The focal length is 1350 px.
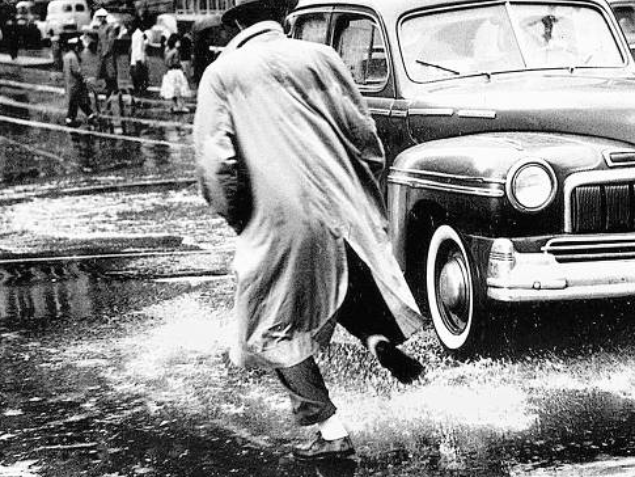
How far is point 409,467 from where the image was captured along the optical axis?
504 cm

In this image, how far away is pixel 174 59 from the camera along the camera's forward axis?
92.3 ft

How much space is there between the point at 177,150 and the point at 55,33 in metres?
27.9

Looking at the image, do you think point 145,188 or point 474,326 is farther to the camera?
point 145,188

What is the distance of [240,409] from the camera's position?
20.2 feet

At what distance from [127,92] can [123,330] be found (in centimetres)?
2287

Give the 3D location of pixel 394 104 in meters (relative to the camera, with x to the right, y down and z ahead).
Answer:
(0.43, -0.75, 7.58)

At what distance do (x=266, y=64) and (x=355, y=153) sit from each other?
1.72 ft

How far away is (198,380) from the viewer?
6722 millimetres

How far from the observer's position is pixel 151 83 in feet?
113

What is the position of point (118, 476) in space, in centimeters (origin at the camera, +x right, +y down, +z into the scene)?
(-77, 92, 525)

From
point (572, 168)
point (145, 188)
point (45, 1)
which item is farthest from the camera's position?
point (45, 1)

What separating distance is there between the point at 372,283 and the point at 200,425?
1084mm

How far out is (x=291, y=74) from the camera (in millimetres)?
5332

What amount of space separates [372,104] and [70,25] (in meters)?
41.3

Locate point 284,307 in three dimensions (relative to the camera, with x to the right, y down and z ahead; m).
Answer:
(-0.13, 0.27, 5.23)

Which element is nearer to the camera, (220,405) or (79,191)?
(220,405)

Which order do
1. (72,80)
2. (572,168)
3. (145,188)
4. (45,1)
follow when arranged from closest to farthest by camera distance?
1. (572,168)
2. (145,188)
3. (72,80)
4. (45,1)

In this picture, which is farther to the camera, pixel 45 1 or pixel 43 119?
pixel 45 1

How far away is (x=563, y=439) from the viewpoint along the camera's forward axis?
17.2 feet

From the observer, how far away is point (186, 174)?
55.7ft

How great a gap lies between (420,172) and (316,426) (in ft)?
5.86

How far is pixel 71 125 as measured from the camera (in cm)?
2519
